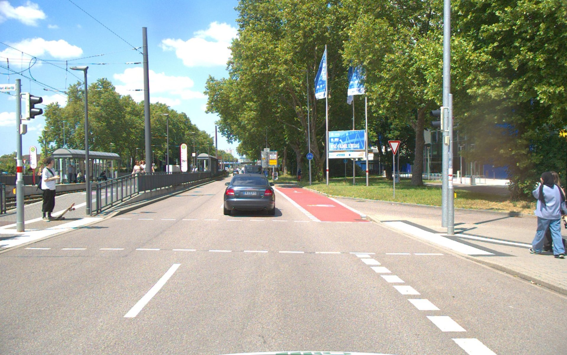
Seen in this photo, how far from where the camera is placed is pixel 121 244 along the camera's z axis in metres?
9.77

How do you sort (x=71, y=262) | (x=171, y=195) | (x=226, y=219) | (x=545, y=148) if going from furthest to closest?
1. (x=171, y=195)
2. (x=545, y=148)
3. (x=226, y=219)
4. (x=71, y=262)

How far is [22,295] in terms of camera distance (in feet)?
18.9

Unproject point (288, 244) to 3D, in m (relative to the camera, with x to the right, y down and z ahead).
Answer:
(0.02, 1.42, 10.19)

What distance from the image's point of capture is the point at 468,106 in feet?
72.6

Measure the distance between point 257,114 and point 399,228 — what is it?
3543 centimetres

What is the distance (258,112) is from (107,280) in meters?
41.8

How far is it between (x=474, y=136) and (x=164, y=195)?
57.5 ft

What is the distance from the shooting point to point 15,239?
10186 mm

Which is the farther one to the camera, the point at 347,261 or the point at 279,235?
the point at 279,235

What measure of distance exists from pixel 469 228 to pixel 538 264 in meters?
5.68

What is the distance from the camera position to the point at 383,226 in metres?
14.1

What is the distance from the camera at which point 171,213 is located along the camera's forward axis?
1699 centimetres

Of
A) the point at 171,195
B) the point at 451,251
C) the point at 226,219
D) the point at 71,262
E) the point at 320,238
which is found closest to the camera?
the point at 71,262

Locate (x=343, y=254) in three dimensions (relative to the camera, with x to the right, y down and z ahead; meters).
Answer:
(1.04, 1.43, 9.00)

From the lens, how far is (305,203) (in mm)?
23260

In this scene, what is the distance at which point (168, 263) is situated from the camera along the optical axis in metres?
7.83

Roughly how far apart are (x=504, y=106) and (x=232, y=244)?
55.3 ft

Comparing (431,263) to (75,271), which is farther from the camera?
(431,263)

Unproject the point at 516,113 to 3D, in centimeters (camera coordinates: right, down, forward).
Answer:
(1005, -258, 2099)

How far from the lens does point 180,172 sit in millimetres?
35531

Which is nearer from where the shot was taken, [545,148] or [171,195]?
[545,148]

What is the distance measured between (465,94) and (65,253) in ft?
62.8
